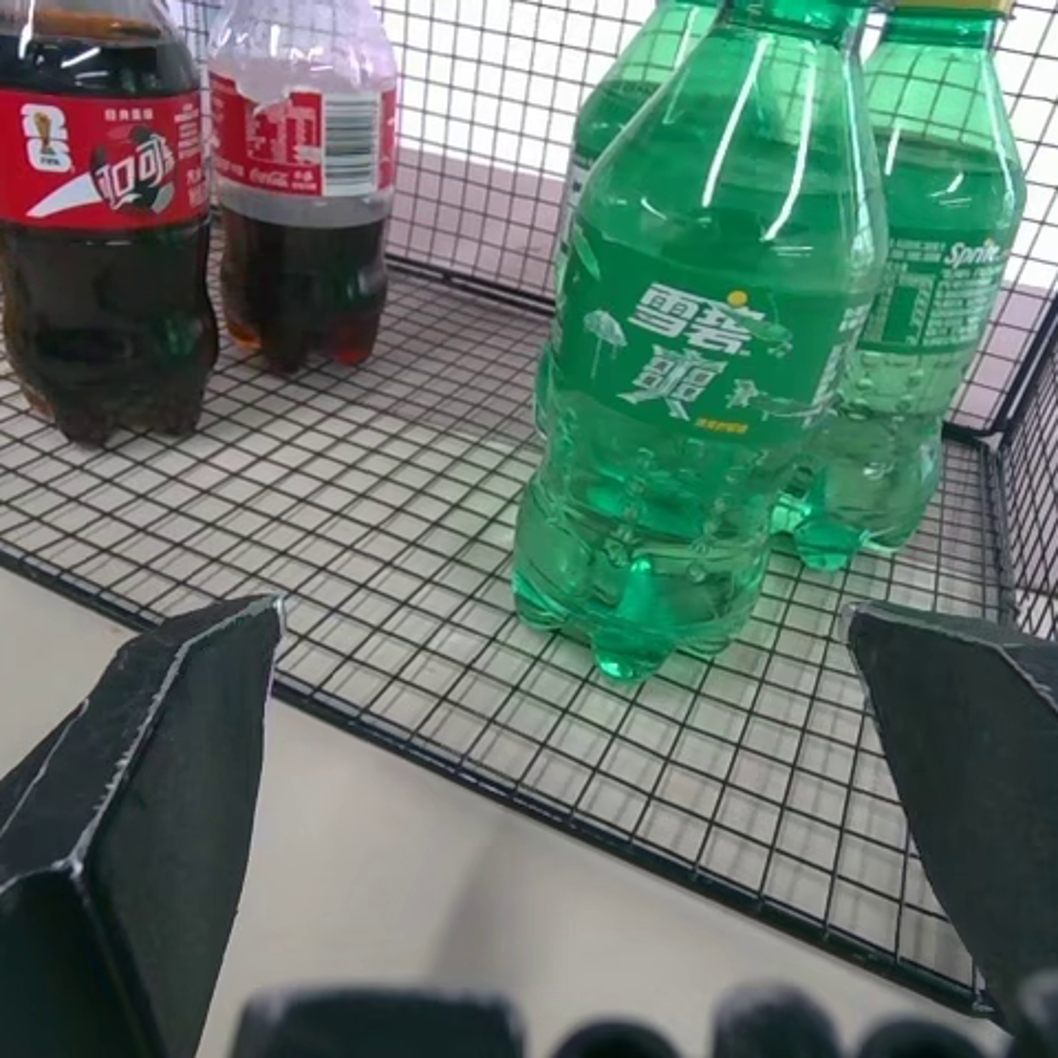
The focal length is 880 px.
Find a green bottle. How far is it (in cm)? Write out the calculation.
Position in the image: (726, 241)
Edge pixels: (563, 280), (837, 371)
Span in pixels = √((837 - 563)² + (371 - 280)²) = 289 px
True span ≈ 5.8 cm
Depth = focal length · true span / span in pixels = 880 · 5.8 / 289 = 17.7 cm
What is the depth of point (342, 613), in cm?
22.8
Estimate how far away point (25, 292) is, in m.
0.250
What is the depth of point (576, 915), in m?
0.165
